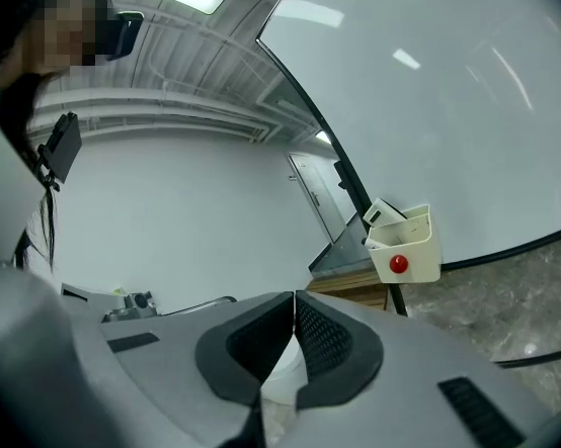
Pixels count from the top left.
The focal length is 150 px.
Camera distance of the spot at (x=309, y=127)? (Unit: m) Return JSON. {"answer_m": 2.80}
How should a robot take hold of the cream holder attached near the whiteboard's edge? Grip it gently by its sides and keep it upright so nothing inside falls out.
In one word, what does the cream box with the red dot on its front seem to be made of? Plastic
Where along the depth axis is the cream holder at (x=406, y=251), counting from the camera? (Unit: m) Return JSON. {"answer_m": 0.19}
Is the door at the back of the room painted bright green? No, it's pale.
